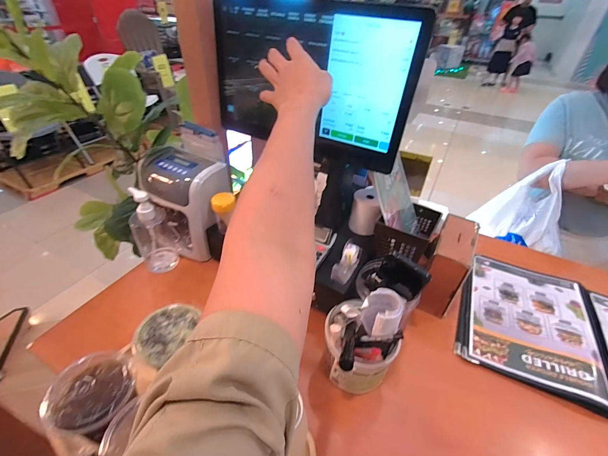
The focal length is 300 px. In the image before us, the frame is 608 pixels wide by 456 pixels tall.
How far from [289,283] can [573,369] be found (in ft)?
2.078

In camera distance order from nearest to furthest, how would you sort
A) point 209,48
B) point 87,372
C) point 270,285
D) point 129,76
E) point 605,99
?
point 270,285 < point 87,372 < point 209,48 < point 129,76 < point 605,99

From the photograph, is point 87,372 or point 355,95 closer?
point 87,372

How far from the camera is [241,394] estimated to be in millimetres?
136

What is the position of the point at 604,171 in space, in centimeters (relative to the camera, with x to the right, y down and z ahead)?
(77.5, -14.5, 80.5)

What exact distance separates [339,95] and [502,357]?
0.554 metres

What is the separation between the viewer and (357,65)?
1.569 feet

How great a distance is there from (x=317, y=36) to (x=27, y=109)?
2.380 ft

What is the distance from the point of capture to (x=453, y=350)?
0.565 meters

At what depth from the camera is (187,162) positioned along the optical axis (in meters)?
0.664

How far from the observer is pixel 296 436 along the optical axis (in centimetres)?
41.6

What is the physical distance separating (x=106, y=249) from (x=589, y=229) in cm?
154.5

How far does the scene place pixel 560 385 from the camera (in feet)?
1.703

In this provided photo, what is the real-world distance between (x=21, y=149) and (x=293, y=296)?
0.719m

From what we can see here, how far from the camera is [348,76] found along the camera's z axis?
1.612 ft

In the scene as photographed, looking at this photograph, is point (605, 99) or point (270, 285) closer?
point (270, 285)

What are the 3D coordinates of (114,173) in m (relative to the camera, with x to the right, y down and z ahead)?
(-0.566, -0.162, 0.885)

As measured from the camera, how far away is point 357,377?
0.468 meters

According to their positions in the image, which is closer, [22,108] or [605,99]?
[22,108]

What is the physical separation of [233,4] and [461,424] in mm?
780

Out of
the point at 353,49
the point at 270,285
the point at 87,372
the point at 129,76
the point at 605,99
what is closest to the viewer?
the point at 270,285

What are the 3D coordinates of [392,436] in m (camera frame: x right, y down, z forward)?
(0.132, 0.313, 0.448)

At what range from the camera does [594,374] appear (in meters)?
0.537
